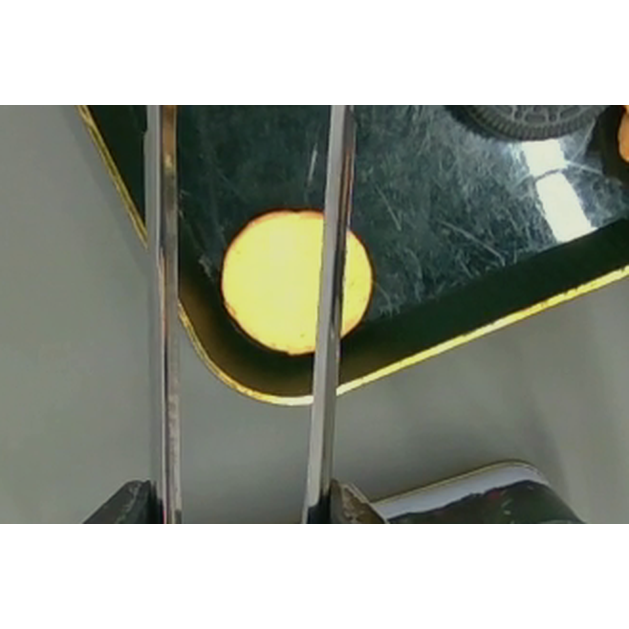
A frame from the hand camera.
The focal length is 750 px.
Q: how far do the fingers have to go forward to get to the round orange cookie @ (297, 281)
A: For the fingertips to be even with the round orange cookie @ (297, 281), the arm must advance 3.4 inches.
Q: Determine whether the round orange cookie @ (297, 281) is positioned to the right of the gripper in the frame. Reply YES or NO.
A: YES
